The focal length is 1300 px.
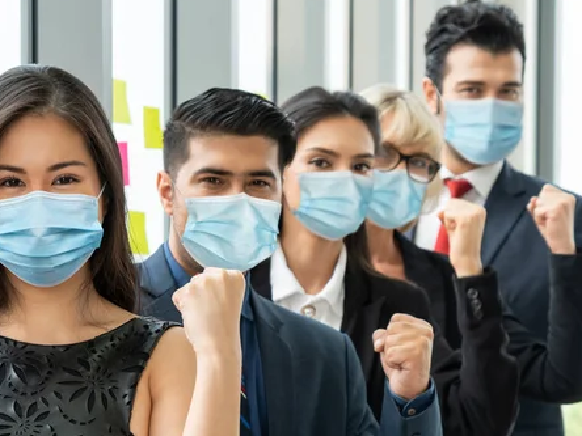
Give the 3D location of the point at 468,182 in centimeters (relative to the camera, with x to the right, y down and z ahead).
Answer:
(51, -10, 375)

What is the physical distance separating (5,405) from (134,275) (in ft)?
1.11

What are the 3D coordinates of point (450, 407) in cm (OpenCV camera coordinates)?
(40, 47, 324)

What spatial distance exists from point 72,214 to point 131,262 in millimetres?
189

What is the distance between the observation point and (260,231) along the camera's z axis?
8.56 ft

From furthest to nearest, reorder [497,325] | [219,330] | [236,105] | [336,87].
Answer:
[336,87], [497,325], [236,105], [219,330]

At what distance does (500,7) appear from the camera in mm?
3930

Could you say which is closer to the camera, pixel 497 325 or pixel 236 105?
pixel 236 105

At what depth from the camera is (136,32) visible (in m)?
3.43

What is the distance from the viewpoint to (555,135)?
5.79m

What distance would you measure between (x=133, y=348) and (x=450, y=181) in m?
1.79

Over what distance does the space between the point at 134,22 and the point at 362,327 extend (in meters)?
1.04

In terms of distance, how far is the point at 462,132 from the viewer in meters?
3.75

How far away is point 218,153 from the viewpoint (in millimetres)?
2627

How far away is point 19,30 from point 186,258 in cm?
77

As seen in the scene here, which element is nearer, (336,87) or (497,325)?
(497,325)

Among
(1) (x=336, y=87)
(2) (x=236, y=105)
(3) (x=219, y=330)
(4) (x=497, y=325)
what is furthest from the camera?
(1) (x=336, y=87)

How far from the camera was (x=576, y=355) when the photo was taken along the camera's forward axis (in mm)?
3339

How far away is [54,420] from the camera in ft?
6.64

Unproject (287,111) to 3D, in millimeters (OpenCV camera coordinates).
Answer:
(-8, -261, 3195)

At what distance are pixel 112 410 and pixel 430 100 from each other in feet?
6.84

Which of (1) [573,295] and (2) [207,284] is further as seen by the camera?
(1) [573,295]

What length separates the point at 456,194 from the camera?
3.71 m
